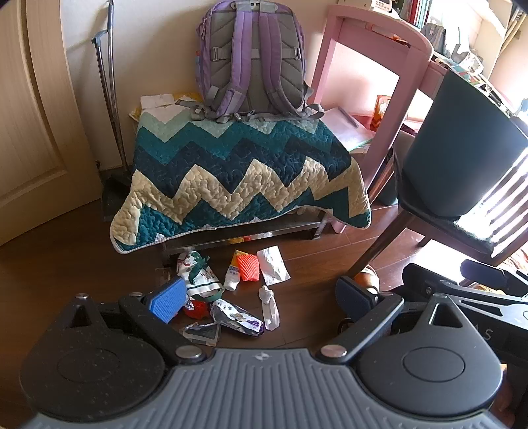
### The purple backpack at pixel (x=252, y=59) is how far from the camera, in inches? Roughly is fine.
Roughly 25in.

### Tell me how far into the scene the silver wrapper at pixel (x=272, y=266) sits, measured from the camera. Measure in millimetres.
Roughly 835mm.

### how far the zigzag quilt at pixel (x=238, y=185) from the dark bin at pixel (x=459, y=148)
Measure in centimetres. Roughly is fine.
Roughly 51cm.

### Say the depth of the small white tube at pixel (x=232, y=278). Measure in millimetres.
Roughly 766mm.

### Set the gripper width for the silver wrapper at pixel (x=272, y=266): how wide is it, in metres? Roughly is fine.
Roughly 0.09m.

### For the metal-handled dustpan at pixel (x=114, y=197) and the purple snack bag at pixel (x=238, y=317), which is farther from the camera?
The metal-handled dustpan.

